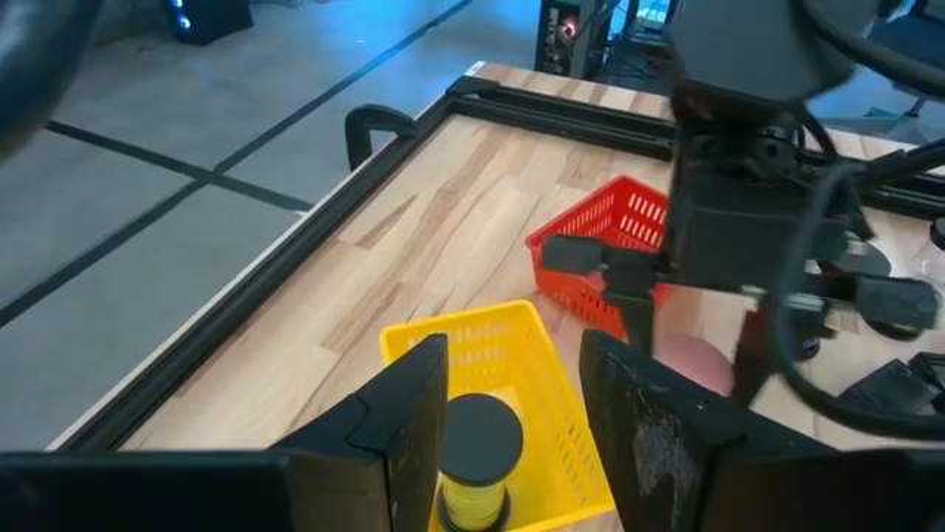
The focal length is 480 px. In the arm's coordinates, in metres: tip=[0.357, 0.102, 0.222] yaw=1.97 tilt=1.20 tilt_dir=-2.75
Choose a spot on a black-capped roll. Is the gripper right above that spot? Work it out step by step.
Black-capped roll: pixel (476, 461)
Spot straight below the gripper: below the picture
Offset right in the picture ≈ -0.009 m
Offset up in the picture ≈ 0.040 m
Picture right, in the arm's axes = (cos(yaw), sin(yaw)) = (cos(1.97), sin(1.97)) = (-0.389, 0.921)
Picture up, in the arm's axes = (-sin(yaw), cos(yaw)) = (-0.921, -0.389)
Move = offset right × picture right + offset up × picture up = -0.009 × (-0.389, 0.921) + 0.040 × (-0.921, -0.389) = (-0.033, -0.024) m
Goal = tip + move = (0.357, 0.102) + (-0.033, -0.024) = (0.324, 0.078) m
Distance to move = √((-0.033)² + (-0.024)²) = 0.041 m
Lined up (within 0.02 m)? 0.041 ≥ 0.02, so no
